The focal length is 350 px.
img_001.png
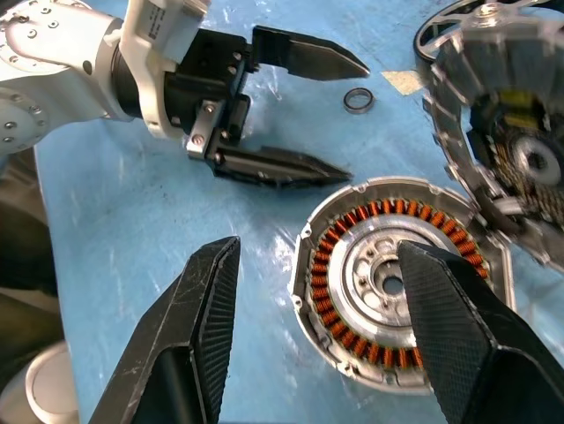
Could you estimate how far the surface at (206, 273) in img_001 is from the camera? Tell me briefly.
Roughly 7.6 centimeters.

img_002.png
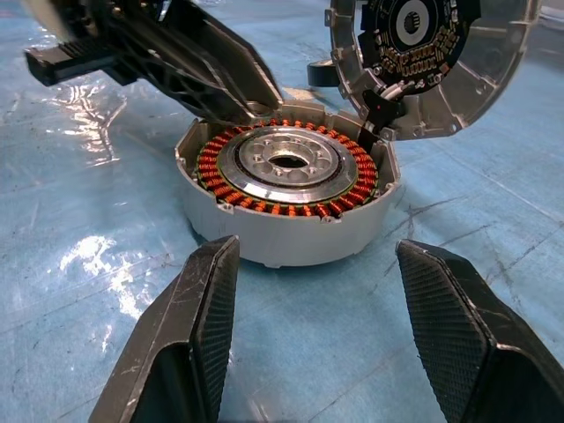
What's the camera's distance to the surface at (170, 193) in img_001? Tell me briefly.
Estimated at 24.6 centimeters.

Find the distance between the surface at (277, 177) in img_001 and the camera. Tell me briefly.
I'd say 18.0 centimeters.

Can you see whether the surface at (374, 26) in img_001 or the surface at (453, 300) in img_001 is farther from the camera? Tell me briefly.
The surface at (374, 26) in img_001 is deeper.

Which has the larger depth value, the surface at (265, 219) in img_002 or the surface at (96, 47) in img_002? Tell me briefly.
The surface at (96, 47) in img_002 sits farther back.

